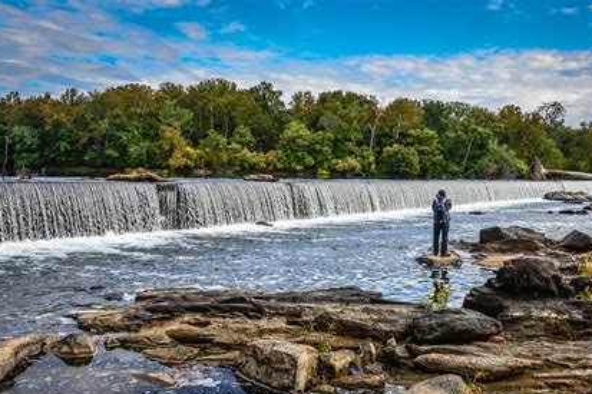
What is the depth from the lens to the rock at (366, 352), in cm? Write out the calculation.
Edges: (367, 341), (367, 364)
True size across the line of sight ≈ 33.5 cm
Size in pixels = 364 − 341 = 23 px
Focal length ≈ 580 px
Depth = focal length × true size / size in pixels = 580 × 33.5 / 23 = 844.8 cm
